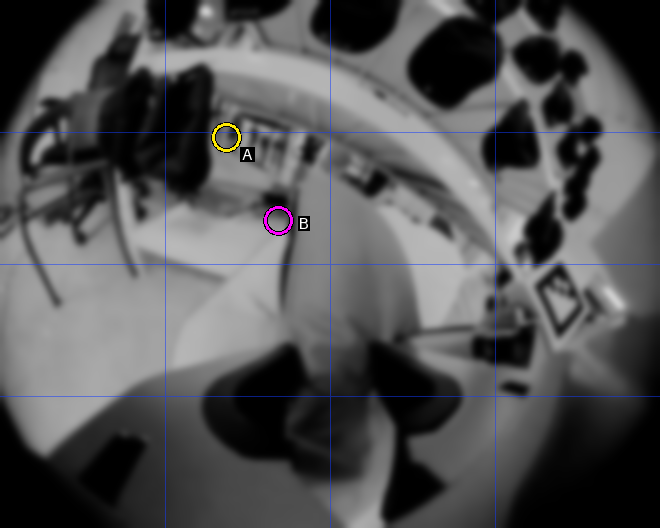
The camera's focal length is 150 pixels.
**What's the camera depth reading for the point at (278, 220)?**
70.8cm

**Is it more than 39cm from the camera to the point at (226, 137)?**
yes

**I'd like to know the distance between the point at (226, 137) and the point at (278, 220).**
57.5cm

